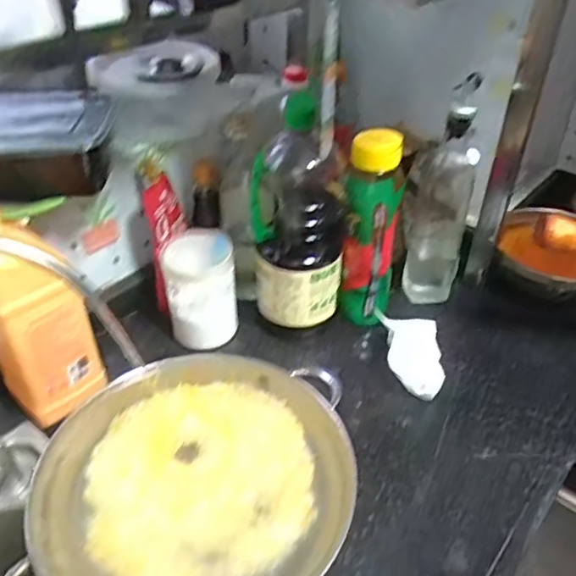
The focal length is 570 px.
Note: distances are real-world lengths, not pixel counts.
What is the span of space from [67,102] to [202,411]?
0.357m

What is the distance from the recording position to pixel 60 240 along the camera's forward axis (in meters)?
0.653

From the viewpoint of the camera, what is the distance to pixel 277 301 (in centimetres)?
69.4

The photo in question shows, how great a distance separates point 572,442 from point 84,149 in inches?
22.64

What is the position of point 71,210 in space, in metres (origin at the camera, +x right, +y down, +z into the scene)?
(-0.248, -0.089, 0.654)

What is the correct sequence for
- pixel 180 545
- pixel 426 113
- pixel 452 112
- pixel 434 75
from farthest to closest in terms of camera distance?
pixel 426 113, pixel 434 75, pixel 452 112, pixel 180 545

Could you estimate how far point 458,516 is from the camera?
21.34 inches

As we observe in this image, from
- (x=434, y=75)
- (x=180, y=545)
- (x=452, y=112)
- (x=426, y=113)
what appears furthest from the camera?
(x=426, y=113)

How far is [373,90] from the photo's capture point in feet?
2.498

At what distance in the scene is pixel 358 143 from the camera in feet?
2.056

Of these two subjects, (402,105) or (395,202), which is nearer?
(395,202)

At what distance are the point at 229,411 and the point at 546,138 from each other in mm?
693

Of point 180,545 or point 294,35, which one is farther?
point 294,35

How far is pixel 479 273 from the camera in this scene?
811mm

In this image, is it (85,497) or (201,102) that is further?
(201,102)

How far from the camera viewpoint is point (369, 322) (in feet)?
2.434

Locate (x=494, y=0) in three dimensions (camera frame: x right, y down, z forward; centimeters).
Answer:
(19.9, -27.8, 55.1)

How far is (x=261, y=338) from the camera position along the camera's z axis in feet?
2.474

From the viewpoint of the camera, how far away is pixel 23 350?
0.554m

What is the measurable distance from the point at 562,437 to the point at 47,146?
1.956ft

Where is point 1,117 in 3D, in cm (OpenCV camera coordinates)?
(-27.9, -16.6, 55.4)

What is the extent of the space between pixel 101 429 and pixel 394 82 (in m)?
0.543

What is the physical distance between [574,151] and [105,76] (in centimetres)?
73.4
